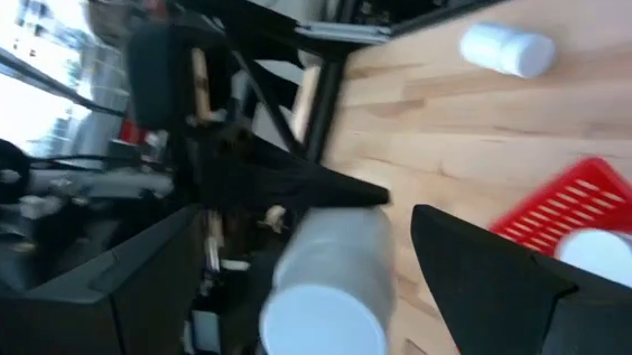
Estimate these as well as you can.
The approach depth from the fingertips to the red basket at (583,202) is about 12.0 centimeters.
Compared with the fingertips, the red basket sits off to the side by 19.5 centimeters right.
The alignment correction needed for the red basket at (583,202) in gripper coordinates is 19.5 centimeters right and 5.5 centimeters down.
